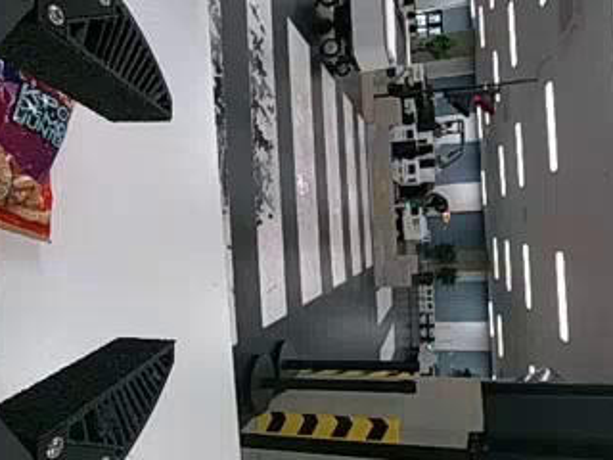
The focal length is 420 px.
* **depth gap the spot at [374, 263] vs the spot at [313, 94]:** 280 centimeters
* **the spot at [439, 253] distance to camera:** 1064 centimeters
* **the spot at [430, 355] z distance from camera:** 1069 centimeters
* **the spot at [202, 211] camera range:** 57 centimeters
